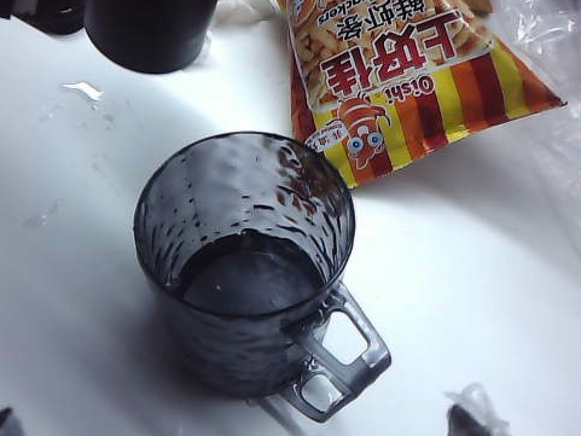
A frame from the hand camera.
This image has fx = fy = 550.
If you stretched a string from the grey dimpled cup seen at (x=243, y=257) straight to the prawn-cracker bag seen at (x=400, y=40), how long would it be? Report lengths in centimeters.
Answer: Approx. 14.5 cm
So how far away from us is the grey dimpled cup seen at (x=243, y=257) in this picture? Report lengths in centimeters.
Answer: Approx. 27.8 cm
Checking: how far is the prawn-cracker bag seen at (x=400, y=40) from my camera right now? Report lengths in centimeters.
Answer: Approx. 29.7 cm
How far does the surface at (x=288, y=141) lie from the point of view of this shot? Report lengths in centimeters.
Answer: Approx. 20.7 cm
In terms of depth, which comes first from the camera: the surface at (x=364, y=344) or the surface at (x=575, y=192)?
Answer: The surface at (x=364, y=344)
